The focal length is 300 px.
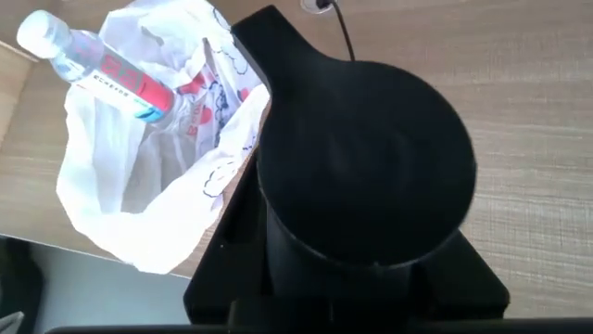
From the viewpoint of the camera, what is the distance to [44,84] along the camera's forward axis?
575mm

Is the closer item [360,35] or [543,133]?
[543,133]

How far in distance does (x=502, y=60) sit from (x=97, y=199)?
0.530m

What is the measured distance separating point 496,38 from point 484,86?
65 millimetres

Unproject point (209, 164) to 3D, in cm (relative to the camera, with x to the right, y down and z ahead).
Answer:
(-9.3, -0.1, 32.6)

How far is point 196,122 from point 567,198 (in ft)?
1.390

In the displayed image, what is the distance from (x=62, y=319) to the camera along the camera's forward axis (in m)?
1.170

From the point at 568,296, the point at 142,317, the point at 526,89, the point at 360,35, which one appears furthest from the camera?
the point at 142,317

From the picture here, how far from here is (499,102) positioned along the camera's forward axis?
1.063 ft

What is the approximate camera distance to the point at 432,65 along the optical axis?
1.179 feet

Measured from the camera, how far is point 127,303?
109.8cm

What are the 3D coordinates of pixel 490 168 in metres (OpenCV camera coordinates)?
(0.201, 0.003, 0.308)

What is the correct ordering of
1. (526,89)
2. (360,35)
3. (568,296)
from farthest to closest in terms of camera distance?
(360,35) → (526,89) → (568,296)

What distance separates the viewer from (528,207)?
0.287 metres

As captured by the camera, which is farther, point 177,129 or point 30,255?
point 30,255

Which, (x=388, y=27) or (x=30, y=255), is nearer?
(x=388, y=27)

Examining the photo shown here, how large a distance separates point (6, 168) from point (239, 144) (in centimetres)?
50.7

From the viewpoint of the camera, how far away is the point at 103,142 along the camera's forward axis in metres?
0.411

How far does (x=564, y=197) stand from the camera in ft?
0.924

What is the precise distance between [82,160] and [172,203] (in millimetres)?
181

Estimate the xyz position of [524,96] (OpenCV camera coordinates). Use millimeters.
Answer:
(245, -74, 318)

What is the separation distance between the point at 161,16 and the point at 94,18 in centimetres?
35.6

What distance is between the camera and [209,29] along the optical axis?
0.353m
